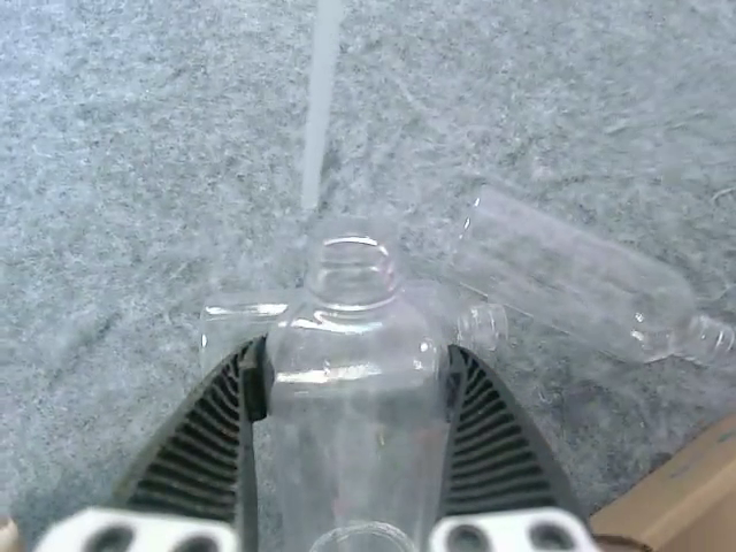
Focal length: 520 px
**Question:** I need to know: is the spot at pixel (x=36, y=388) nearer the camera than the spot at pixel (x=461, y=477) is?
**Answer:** no

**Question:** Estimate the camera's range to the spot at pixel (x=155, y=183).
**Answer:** 9.7 in

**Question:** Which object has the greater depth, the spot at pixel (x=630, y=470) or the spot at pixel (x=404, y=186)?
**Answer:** the spot at pixel (x=404, y=186)

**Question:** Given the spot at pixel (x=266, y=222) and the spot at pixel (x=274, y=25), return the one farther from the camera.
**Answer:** the spot at pixel (x=274, y=25)

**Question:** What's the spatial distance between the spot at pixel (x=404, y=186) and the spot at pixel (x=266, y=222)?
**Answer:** 2.7 in

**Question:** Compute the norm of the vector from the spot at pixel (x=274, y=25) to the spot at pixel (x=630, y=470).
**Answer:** 11.1 in

